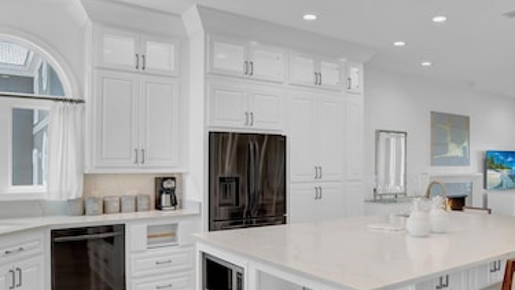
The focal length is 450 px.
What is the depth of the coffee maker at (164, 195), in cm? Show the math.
Edge pixels: (165, 176), (165, 210)
True size ≈ 35.7 cm
Apparent size = 210 − 176 = 34 px
Distance = focal length × true size ÷ apparent size = 450 × 35.7 ÷ 34 = 472.5 cm
